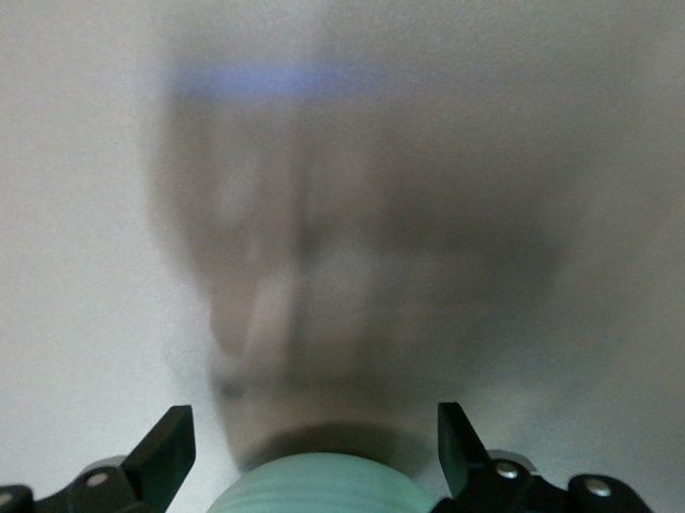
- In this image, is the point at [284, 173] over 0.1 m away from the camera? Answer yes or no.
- Yes
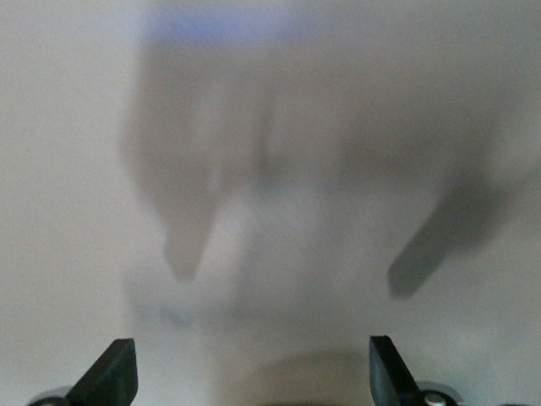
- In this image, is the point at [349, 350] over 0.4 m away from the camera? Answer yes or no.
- No
